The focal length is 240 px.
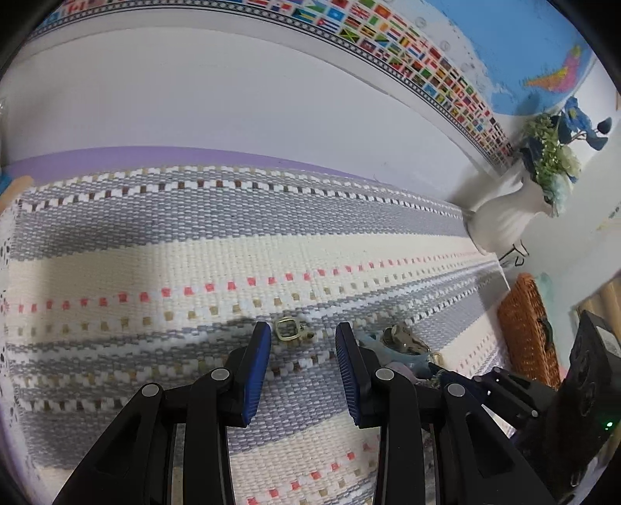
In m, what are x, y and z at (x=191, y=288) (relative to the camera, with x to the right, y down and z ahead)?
(-0.063, 0.013, 0.121)

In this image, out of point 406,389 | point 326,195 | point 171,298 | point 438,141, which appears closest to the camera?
point 406,389

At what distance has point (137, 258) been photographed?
0.11 metres

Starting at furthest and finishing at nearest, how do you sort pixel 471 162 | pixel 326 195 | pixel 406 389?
1. pixel 471 162
2. pixel 326 195
3. pixel 406 389

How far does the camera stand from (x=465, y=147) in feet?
0.84

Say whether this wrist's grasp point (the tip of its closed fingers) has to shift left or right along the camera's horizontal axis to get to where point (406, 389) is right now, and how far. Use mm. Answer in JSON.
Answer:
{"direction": "right", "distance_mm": 34}

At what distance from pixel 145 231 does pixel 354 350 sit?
0.426 ft

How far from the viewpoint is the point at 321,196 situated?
7.63 inches

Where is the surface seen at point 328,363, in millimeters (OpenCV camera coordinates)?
(14, 60, 137)

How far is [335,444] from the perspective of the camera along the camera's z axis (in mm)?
111

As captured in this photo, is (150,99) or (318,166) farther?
(318,166)

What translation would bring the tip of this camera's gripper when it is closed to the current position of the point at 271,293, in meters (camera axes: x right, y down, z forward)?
(-0.020, -0.018, 0.013)

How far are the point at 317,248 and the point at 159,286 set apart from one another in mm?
110

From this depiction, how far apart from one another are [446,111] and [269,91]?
0.20 m

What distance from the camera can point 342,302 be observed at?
164mm

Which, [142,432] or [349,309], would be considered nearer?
[142,432]

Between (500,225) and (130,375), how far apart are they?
1.588ft

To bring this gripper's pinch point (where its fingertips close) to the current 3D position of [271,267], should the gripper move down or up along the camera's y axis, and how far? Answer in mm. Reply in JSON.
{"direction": "up", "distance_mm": 34}

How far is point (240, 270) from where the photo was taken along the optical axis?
14.0cm

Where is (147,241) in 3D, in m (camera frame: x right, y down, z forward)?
(-0.092, -0.014, 0.117)

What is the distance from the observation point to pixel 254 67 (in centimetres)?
13.6

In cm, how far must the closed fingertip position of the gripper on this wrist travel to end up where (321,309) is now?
2.6

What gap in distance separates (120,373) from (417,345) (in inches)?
7.66

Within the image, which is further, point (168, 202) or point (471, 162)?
point (471, 162)

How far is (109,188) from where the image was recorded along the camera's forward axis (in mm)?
109

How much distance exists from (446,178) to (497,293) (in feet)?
0.72

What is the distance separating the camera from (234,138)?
0.634 feet
